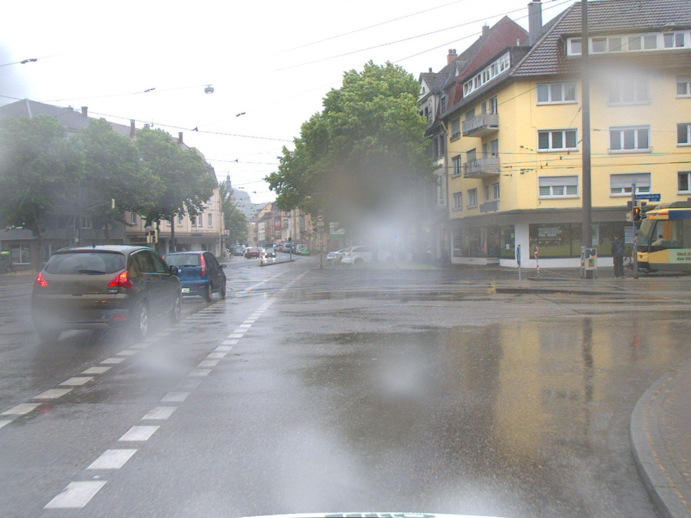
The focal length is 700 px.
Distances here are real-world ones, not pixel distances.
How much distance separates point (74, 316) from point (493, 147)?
40.1 m

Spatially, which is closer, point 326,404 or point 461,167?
point 326,404

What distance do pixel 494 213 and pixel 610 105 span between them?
32.3 ft

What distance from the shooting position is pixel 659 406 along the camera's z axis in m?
6.55

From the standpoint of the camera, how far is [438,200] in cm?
5727

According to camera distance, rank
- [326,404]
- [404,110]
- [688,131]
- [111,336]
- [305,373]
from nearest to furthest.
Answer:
1. [326,404]
2. [305,373]
3. [111,336]
4. [688,131]
5. [404,110]

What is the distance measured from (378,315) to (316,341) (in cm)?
424

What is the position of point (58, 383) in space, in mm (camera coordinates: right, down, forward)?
(-4376, 1806, 10655)

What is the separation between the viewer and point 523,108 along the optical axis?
4309 cm

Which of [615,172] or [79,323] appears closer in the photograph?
[79,323]

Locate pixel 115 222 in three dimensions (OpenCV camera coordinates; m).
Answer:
(-23.73, -3.57, 71.87)

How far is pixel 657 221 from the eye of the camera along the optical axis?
3213 cm

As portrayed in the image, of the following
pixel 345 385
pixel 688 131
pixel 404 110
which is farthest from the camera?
pixel 404 110

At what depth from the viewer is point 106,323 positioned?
10.9m

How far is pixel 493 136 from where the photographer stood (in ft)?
154

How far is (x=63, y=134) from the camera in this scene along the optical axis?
2544 inches

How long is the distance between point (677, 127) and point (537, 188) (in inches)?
350

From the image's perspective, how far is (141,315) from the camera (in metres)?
11.8

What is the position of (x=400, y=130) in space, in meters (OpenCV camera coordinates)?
(3.75, -8.39, 47.73)

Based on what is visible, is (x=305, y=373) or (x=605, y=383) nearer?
(x=605, y=383)

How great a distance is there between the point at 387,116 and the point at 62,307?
38.4 metres

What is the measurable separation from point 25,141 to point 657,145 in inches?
1921

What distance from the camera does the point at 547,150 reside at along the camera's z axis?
43.1 m
